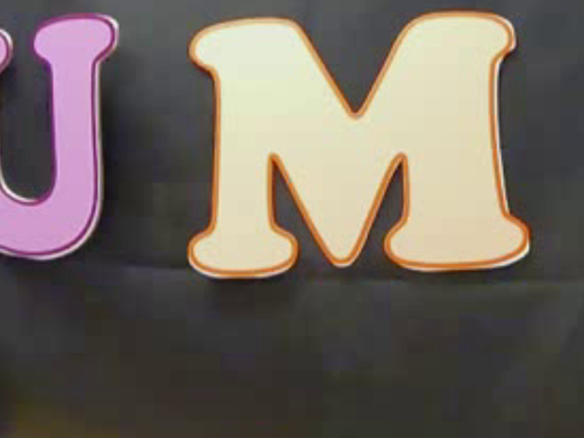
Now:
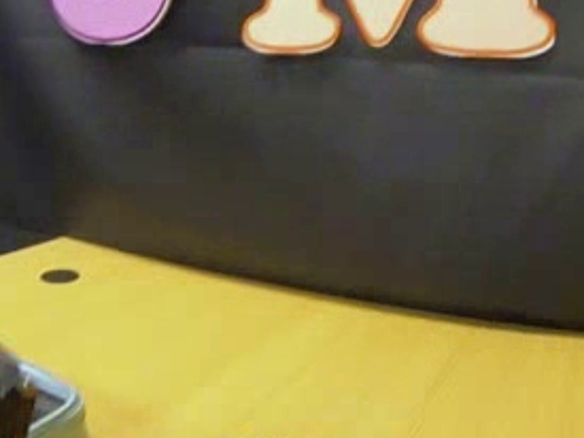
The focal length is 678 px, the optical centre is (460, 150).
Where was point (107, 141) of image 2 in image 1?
[36, 355]
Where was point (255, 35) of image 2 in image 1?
[203, 257]
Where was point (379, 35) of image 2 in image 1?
[342, 254]
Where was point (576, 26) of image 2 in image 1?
[550, 229]
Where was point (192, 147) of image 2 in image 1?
[138, 370]
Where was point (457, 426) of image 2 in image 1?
out of view
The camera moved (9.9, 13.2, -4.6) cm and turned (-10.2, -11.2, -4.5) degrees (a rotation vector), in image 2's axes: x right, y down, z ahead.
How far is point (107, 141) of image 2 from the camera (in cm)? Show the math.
Match in image 1: (36, 355)
Lens distortion: too large to triangulate
Depth by eye ≈ 81.9 cm
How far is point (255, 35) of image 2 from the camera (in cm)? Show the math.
Match in image 1: (203, 257)
Lens distortion: too large to triangulate
Depth by eye ≈ 76.6 cm
